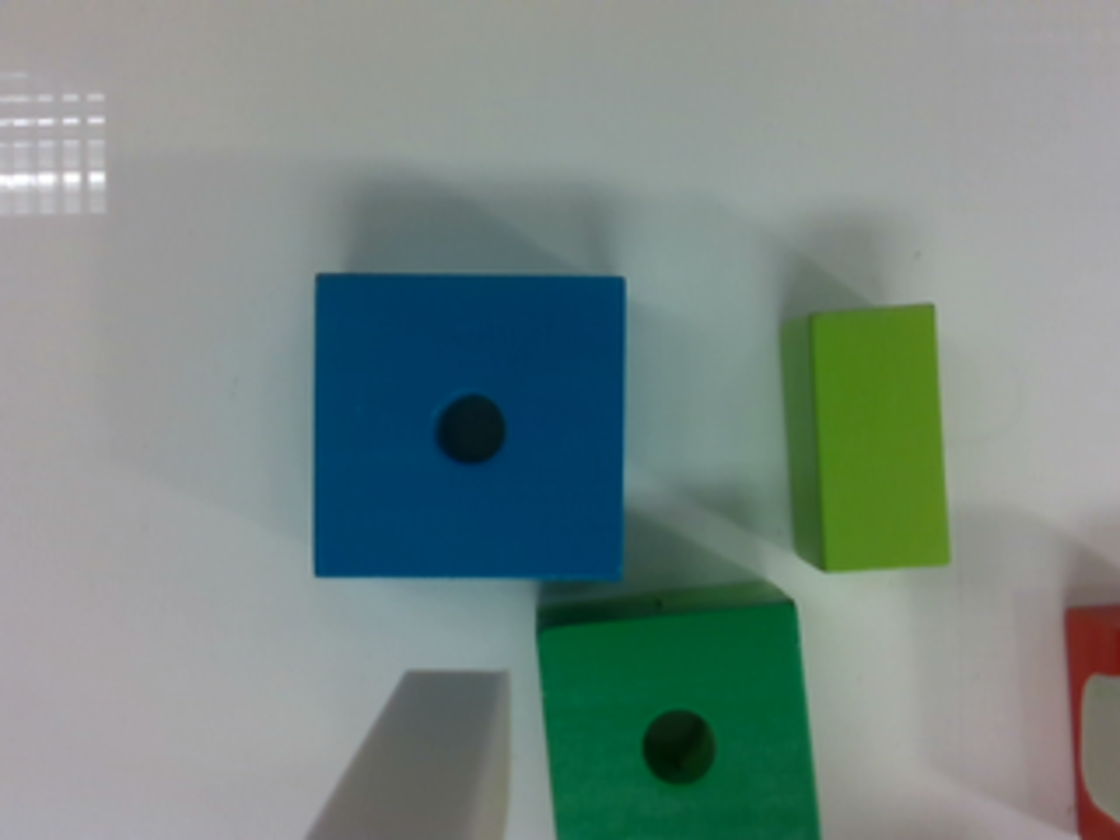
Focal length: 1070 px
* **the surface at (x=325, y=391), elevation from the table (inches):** 1.1
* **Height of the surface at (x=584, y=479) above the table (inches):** 1.1
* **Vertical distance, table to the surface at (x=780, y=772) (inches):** 1.1
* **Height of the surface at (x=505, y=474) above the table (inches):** 1.1
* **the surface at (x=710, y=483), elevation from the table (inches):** 0.0
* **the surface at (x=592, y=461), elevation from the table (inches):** 1.1
